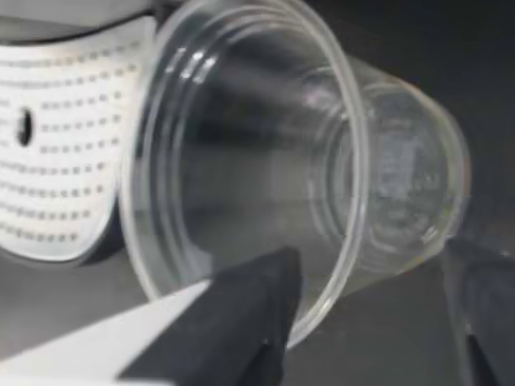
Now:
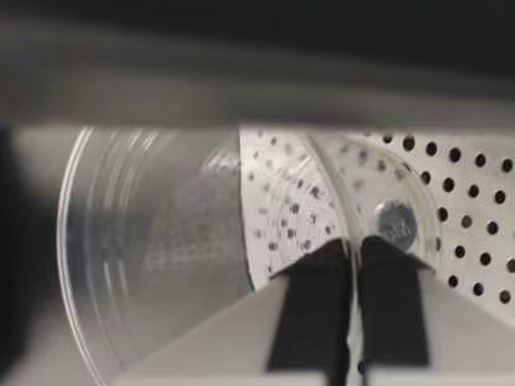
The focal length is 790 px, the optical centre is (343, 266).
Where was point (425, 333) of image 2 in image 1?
on the gripper
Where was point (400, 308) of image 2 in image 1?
on the gripper
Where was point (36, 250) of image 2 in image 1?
out of view
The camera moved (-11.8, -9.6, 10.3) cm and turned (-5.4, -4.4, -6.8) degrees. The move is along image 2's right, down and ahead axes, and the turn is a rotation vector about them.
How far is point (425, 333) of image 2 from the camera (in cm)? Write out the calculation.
Same point in image 1: it moves with the camera, so can't triangulate
Estimated depth ≈ 8.1 cm
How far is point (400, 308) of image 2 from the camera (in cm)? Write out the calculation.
Same point in image 1: it moves with the camera, so can't triangulate
Estimated depth ≈ 8.8 cm
